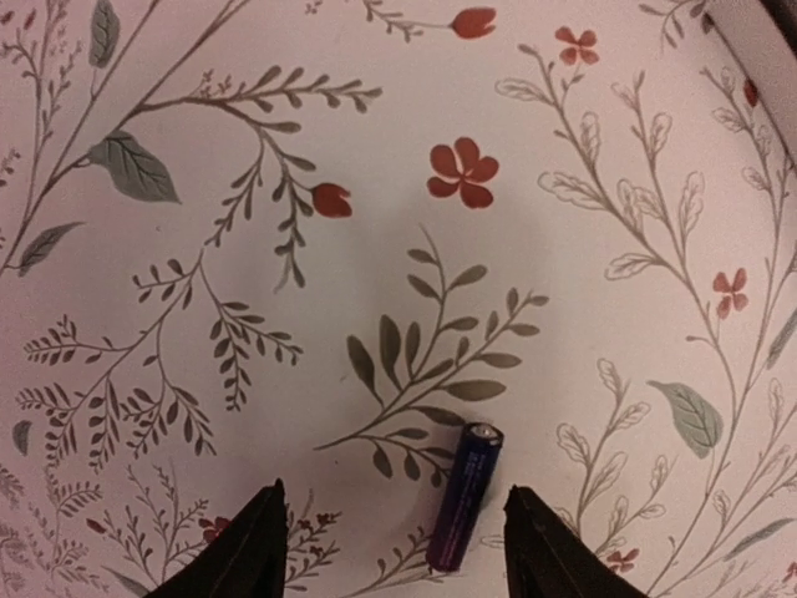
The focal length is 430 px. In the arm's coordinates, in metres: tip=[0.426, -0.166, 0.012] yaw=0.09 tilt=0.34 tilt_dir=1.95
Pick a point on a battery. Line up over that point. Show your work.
Battery: at (480, 441)
Where the gripper would land: (400, 484)
Offset right in the image ≈ 0.020 m
Offset up in the image ≈ 0.018 m
Image right, in the arm's axes = (cos(yaw), sin(yaw)) = (cos(0.09), sin(0.09)) = (0.996, 0.090)
Image up, in the arm's axes = (-sin(yaw), cos(yaw)) = (-0.090, 0.996)
Move = offset right × image right + offset up × image up = 0.020 × (0.996, 0.090) + 0.018 × (-0.090, 0.996) = (0.018, 0.020) m
New position = tip + move = (0.426, -0.166) + (0.018, 0.020) = (0.444, -0.146) m
Length of the move = √(0.018² + 0.020²) = 0.027 m
Lined up before moving (within 0.02 m)? 0.027 ≥ 0.02, so no
